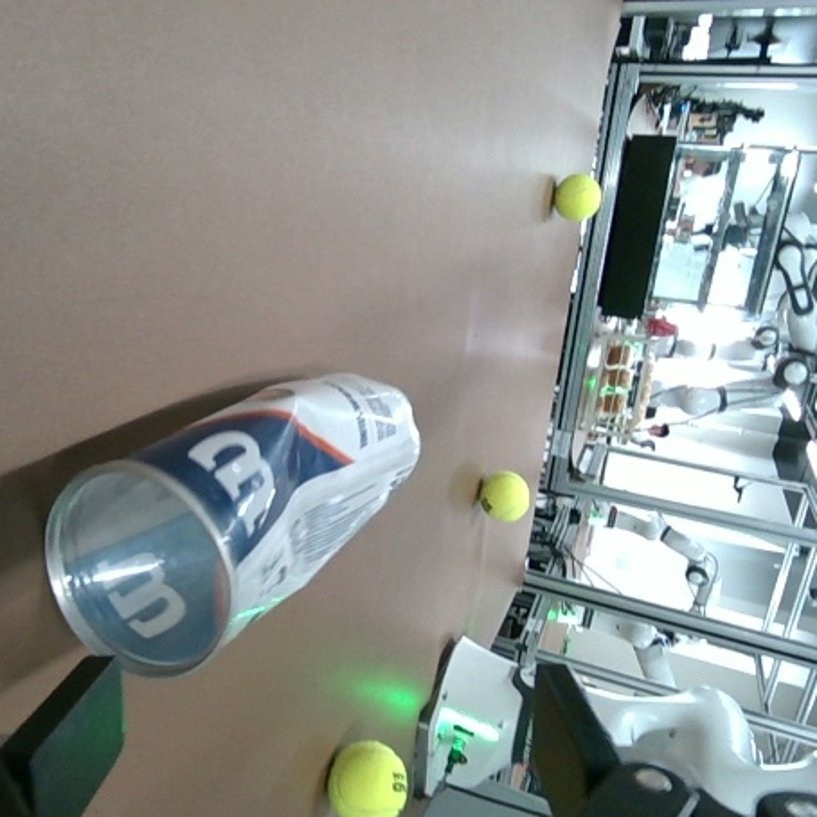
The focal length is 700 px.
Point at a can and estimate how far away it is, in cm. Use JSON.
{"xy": [180, 538], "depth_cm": 24.2}
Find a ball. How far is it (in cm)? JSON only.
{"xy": [369, 772], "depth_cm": 55.8}
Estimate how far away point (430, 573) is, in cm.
76.6
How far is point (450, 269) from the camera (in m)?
0.625
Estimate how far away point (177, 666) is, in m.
0.244
